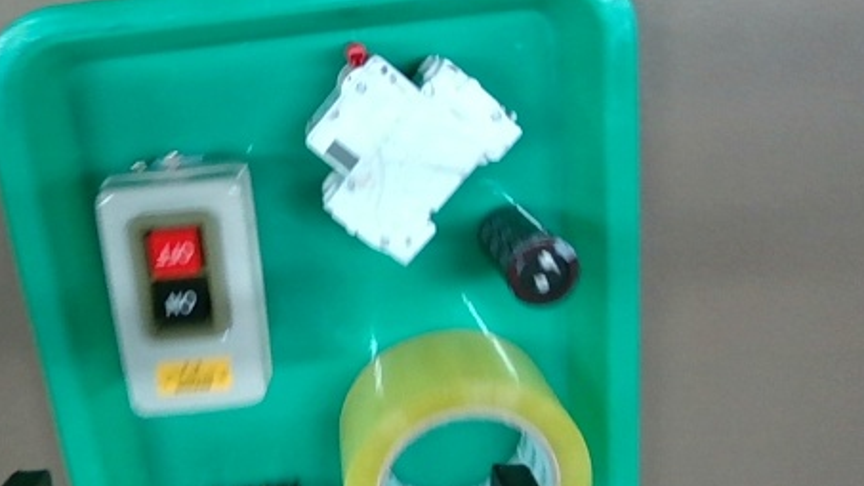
I'm curious how wide the white breaker at (x=399, y=141) is. Measure in cm.
=> 7.6
Judging from the image, how far is the green tray at (x=102, y=84) from the white breaker at (x=399, y=141), in cm?
=> 13.0
